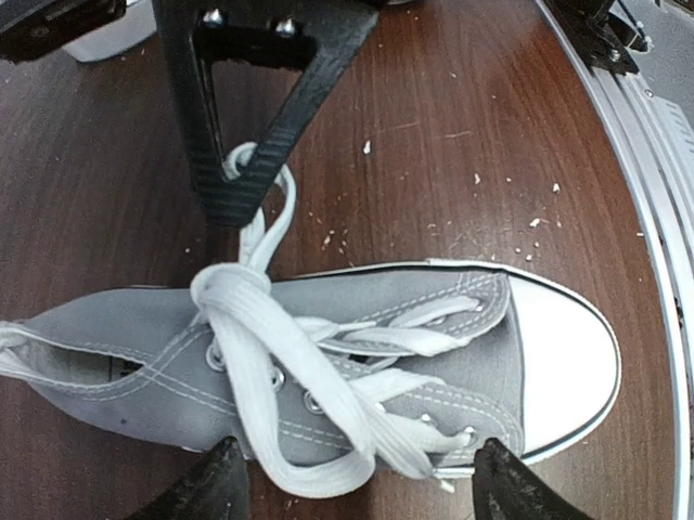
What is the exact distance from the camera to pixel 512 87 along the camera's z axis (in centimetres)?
22.5

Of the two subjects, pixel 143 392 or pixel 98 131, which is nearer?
pixel 143 392

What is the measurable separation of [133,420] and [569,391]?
0.499ft

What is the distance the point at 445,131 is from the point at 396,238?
8.0 cm

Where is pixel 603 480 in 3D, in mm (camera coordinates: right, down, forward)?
(130, 110, 140)

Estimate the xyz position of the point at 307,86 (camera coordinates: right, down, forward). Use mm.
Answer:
(-14, -53, 95)

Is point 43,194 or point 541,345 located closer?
point 541,345

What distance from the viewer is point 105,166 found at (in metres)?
0.193

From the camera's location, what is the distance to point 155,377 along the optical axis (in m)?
0.099

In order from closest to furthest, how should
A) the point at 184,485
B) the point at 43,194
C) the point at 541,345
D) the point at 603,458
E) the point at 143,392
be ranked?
the point at 184,485 → the point at 143,392 → the point at 541,345 → the point at 603,458 → the point at 43,194

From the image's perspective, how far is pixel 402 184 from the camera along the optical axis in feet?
0.629

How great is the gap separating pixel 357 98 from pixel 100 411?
21.3 cm

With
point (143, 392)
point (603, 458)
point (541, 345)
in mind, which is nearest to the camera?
point (143, 392)

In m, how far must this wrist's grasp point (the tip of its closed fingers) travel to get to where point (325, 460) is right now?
0.014

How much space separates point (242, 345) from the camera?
91 mm

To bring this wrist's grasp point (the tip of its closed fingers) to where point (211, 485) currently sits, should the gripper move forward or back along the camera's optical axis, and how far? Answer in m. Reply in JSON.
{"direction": "back", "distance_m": 0.025}

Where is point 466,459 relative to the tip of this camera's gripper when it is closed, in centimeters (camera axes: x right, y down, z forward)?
(3.5, 0.8, 1.1)

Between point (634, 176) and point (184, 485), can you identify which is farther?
point (634, 176)

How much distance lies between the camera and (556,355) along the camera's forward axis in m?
0.119

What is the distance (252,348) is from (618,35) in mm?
451

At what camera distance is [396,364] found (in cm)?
11.6

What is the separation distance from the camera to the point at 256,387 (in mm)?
92

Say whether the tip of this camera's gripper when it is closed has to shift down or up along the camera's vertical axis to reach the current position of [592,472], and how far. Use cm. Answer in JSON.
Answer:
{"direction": "down", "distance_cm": 5.1}

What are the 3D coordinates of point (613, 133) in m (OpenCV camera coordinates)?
(0.196, -0.105, 0.218)

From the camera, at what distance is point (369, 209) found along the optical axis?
186mm

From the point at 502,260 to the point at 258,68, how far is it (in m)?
0.202

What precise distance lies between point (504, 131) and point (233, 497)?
0.769 feet
